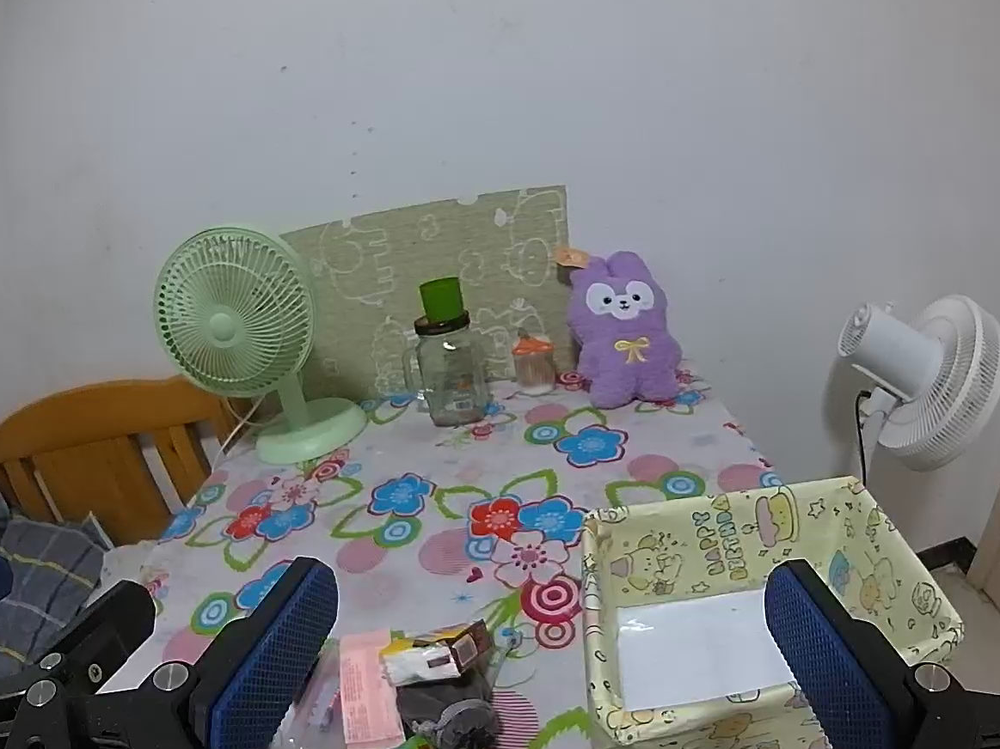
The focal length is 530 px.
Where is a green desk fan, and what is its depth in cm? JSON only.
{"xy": [236, 300], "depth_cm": 51.2}
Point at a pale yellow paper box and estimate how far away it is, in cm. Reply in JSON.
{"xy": [684, 548], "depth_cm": 33.8}
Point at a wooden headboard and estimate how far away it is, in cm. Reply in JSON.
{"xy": [107, 463], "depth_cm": 78.8}
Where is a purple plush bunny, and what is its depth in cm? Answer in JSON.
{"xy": [618, 307], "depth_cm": 68.4}
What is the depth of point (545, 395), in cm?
74.8
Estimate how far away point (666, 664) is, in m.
0.319
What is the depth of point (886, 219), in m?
0.738
